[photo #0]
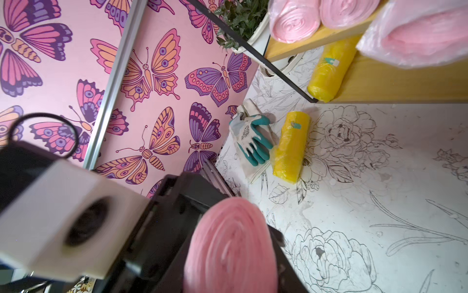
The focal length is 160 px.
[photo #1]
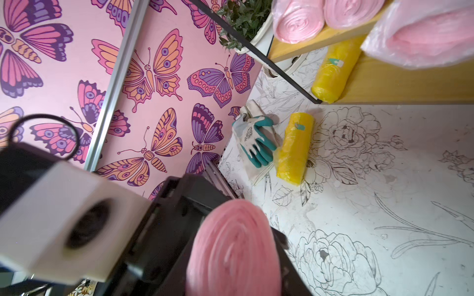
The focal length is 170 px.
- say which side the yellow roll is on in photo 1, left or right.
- right
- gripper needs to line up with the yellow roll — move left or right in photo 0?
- right
